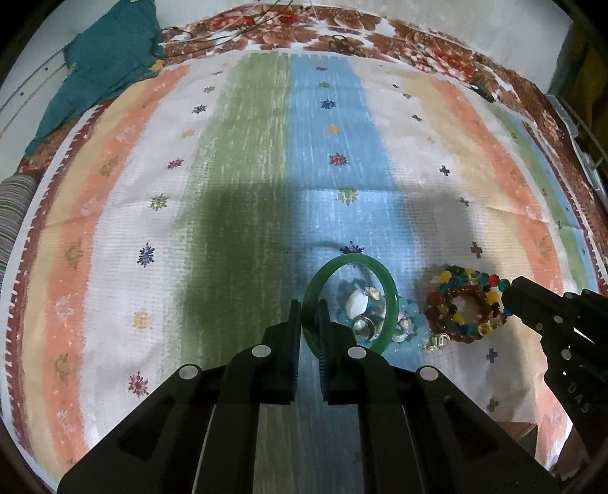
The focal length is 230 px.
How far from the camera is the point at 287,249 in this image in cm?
19.5

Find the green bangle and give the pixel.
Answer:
(352, 266)

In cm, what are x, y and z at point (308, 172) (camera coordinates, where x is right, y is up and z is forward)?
(0.0, 8.1, 23.0)

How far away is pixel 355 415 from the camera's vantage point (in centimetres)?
14.5

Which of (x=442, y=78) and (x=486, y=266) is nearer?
(x=486, y=266)

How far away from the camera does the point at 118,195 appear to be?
202 millimetres

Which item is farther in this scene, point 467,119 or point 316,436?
point 467,119

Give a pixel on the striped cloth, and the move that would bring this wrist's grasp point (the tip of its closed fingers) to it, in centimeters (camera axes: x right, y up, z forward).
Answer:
[247, 152], offset (-6.7, 14.4, 10.6)

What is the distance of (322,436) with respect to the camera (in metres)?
0.14

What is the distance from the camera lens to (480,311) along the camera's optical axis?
180 mm

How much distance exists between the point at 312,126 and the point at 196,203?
0.17 metres

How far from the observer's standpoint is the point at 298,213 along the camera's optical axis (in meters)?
0.21

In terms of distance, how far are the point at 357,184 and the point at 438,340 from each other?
0.554 feet

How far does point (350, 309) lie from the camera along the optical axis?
0.17 m

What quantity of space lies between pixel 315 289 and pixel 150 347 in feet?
0.48

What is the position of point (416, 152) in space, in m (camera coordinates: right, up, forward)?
(0.138, 0.125, 0.257)

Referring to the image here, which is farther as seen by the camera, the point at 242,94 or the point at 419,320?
the point at 242,94

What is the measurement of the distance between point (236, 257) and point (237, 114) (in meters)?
0.21

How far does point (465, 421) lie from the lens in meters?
0.04
